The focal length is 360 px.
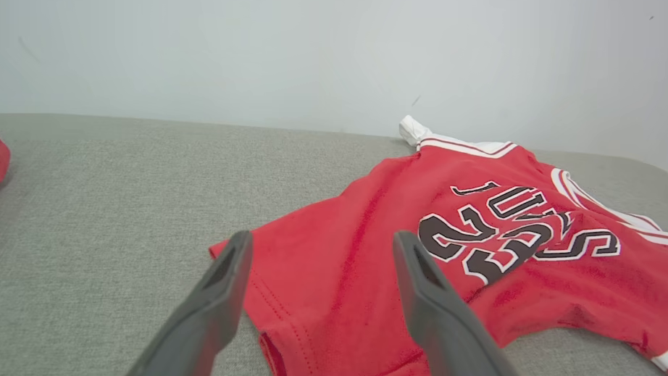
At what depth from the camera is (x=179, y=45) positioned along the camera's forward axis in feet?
1.554

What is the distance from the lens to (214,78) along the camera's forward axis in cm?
50.7

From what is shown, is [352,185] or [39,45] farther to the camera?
[39,45]

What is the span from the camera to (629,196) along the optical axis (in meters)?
0.416

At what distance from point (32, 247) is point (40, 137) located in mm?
155

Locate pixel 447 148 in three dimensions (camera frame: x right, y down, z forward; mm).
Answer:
(118, -42, 381)

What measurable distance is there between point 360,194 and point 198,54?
0.352 meters

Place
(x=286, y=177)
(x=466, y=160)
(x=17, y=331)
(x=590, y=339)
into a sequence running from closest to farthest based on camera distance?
(x=17, y=331) < (x=590, y=339) < (x=286, y=177) < (x=466, y=160)

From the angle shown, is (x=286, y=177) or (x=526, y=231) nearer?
(x=526, y=231)

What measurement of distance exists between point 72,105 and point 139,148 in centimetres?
27.9

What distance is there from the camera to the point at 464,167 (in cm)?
35.2

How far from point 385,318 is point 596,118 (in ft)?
2.327

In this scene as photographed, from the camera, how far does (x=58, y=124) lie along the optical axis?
1.085 ft

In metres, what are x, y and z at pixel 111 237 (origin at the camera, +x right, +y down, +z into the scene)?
(-0.141, 0.031, 0.215)

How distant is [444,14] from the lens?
0.522 metres

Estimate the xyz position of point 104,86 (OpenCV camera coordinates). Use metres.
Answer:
(-0.322, -0.142, 0.481)

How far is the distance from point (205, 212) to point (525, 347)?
22.2 centimetres

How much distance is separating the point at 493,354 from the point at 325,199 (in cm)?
22.4

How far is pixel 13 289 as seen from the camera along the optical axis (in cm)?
17.5

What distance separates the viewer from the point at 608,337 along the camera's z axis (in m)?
0.228

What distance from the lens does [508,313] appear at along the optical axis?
0.215m

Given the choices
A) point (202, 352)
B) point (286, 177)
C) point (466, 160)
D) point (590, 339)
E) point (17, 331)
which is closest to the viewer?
point (202, 352)

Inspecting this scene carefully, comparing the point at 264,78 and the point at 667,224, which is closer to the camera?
the point at 667,224
